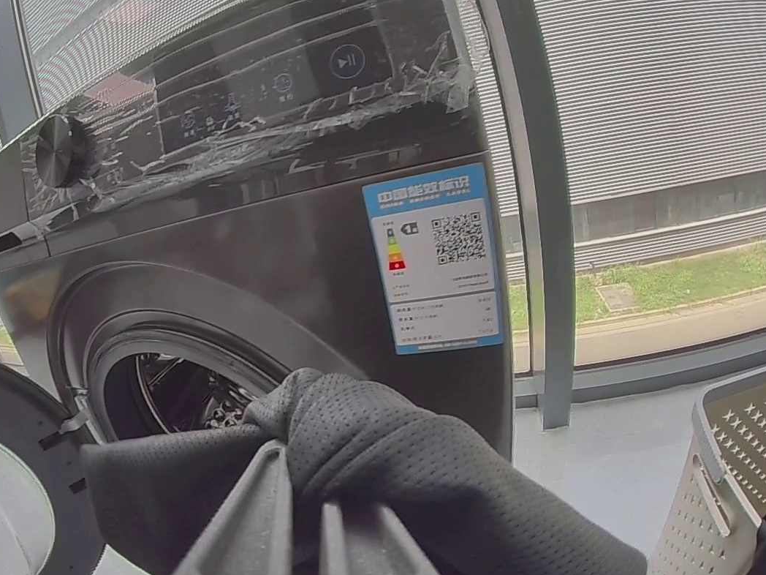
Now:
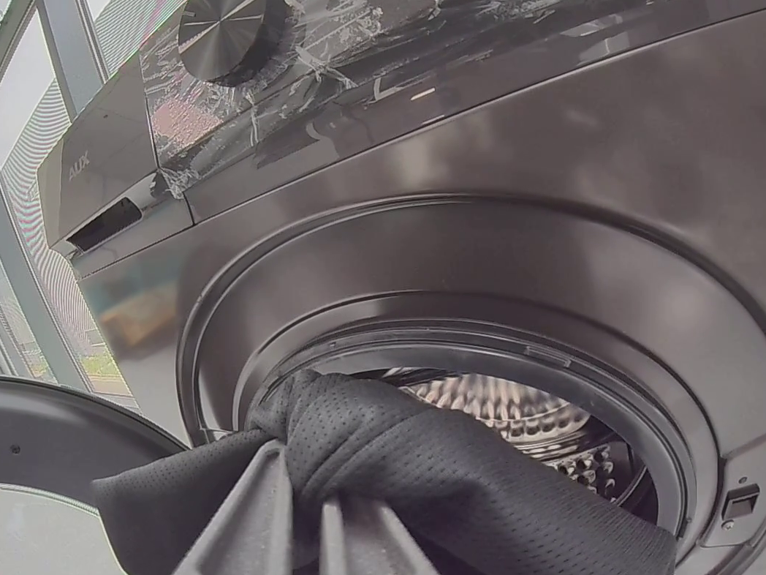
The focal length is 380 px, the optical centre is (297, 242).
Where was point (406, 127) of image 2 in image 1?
[149, 229]
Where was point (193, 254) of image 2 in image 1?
[54, 274]
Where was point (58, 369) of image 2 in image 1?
out of view
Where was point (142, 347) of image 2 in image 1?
[31, 329]
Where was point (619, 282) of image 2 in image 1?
[268, 328]
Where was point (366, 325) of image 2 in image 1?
[149, 330]
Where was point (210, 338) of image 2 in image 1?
[69, 327]
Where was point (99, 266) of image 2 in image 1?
out of view
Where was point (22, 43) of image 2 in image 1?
out of view
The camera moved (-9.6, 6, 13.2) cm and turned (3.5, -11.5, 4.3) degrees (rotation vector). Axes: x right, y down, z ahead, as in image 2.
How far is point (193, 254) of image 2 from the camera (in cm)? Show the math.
Same point in image 1: (54, 274)
Lens distortion: too large to triangulate
Depth by eye ≈ 24.0 cm
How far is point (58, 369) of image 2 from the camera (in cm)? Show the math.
Same point in image 1: out of view, so can't triangulate
Depth by eye ≈ 216.3 cm
